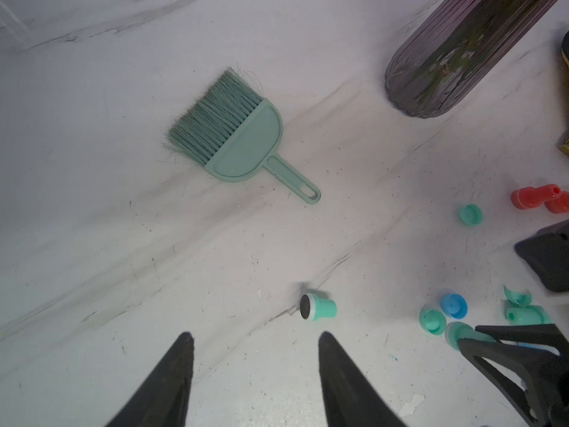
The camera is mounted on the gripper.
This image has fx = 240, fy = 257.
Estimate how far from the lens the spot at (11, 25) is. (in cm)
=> 28.1 cm
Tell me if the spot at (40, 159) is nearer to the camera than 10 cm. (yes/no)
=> no
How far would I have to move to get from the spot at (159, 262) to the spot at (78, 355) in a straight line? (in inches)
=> 4.4 in
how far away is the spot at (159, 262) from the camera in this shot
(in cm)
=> 25.6 cm
